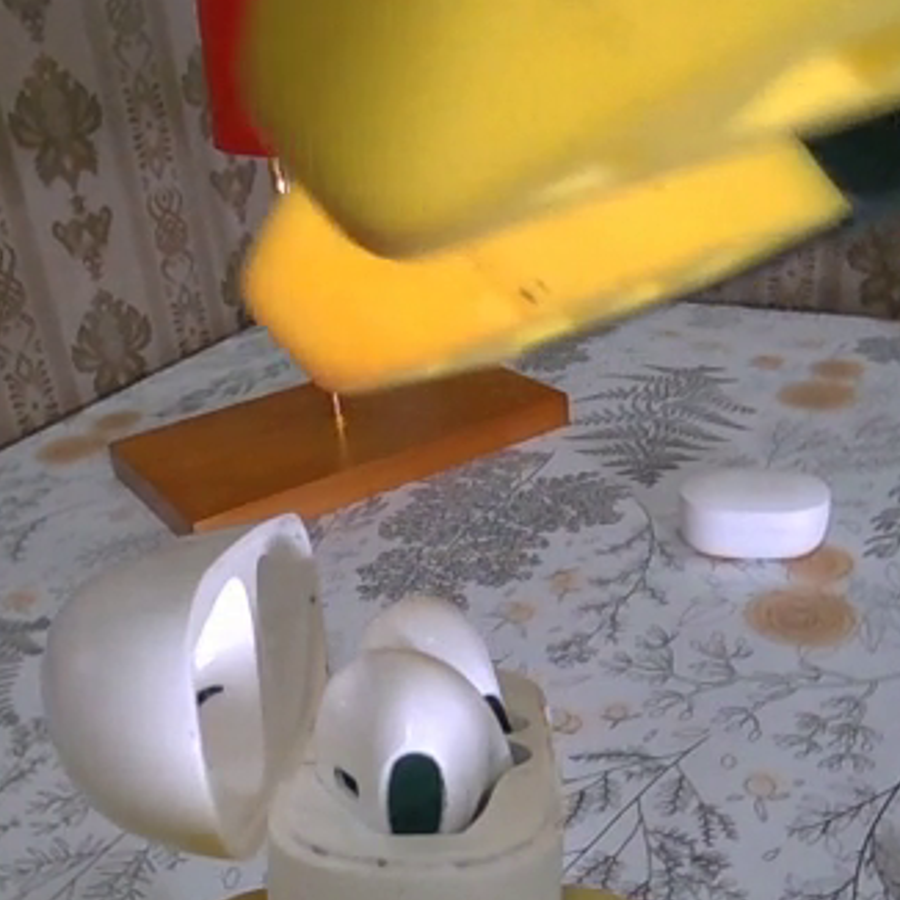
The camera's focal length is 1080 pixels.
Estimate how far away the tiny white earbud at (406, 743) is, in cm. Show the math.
Physical size ≈ 1.2 cm
Edge pixels: (347, 803), (468, 682)
Size in pixels = sqrt((468 - 347)^2 + (803 - 682)^2) = 171 px
Distance = focal length * physical size / size in pixels = 1080 * 1.2 / 171 = 7.6 cm
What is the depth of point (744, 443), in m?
0.53
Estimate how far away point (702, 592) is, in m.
0.42
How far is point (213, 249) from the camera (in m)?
0.76
